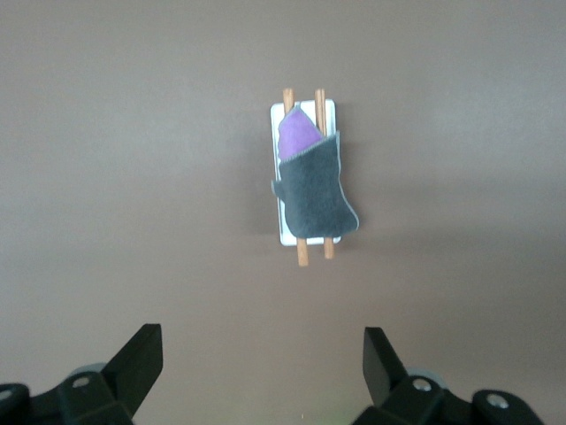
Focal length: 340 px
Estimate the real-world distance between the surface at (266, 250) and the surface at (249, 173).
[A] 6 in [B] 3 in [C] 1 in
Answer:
A
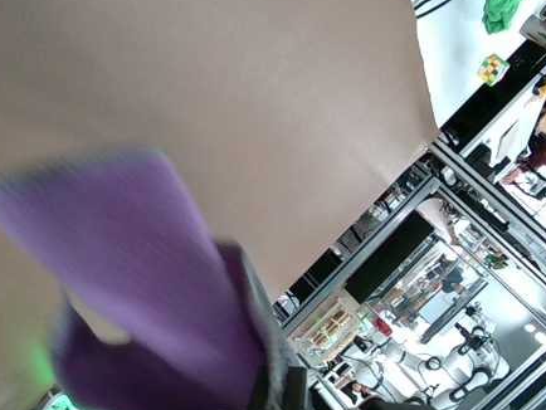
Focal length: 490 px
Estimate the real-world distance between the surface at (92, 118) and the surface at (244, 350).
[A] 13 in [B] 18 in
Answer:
B
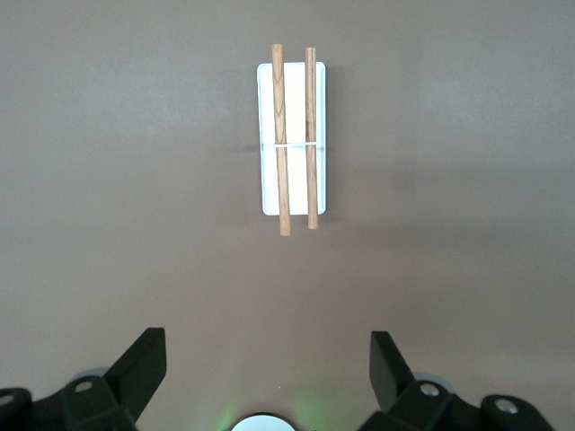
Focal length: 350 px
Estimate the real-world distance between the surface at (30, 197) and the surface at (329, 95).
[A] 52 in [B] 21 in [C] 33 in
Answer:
B
